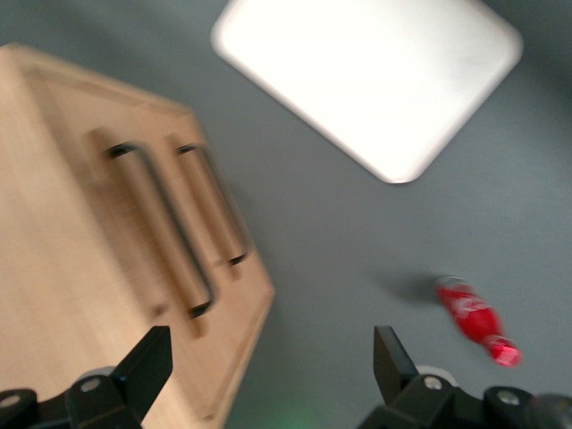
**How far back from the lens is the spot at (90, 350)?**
Along the camera's viewing axis, the spot at (90, 350) is 26.9 cm out.

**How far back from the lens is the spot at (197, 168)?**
Along the camera's viewing axis, the spot at (197, 168) is 47.4 cm out.

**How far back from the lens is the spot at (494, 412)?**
Along the camera's viewing axis, the spot at (494, 412) is 8.6 cm out.

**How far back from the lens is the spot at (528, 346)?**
Along the camera's viewing axis, the spot at (528, 346) is 57.4 cm out.

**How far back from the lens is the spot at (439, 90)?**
Along the camera's viewing axis, the spot at (439, 90) is 51.9 cm out.

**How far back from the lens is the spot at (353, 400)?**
Along the camera's viewing axis, the spot at (353, 400) is 62.3 cm out.

